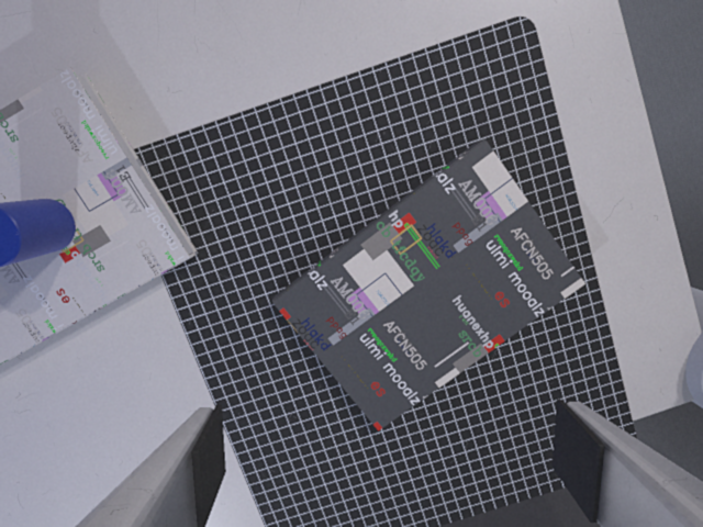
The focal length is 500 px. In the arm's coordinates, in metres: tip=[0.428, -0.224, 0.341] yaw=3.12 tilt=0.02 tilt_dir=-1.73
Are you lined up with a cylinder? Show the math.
Cylinder: at (33, 228)
Going straight down, the gripper lands at: (356, 253)
Error right in the picture ≈ -0.193 m
Error up in the picture ≈ 0.026 m
Picture right, in the arm's axes = (cos(yaw), sin(yaw)) = (cos(3.12), sin(3.12)) = (-1.000, 0.022)
Picture up, in the arm's axes = (-sin(yaw), cos(yaw)) = (-0.022, -1.000)
Move = error right · picture right + error up · picture up = -0.193 · (-1.000, 0.022) + 0.026 · (-0.022, -1.000) = (0.192, -0.030) m
New position = tip + move = (0.428, -0.224) + (0.192, -0.030) = (0.620, -0.254) m
Distance to move = √(0.192² + (-0.030)²) = 0.194 m
Lined up (within 0.02 m)? 0.194 ≥ 0.02, so no
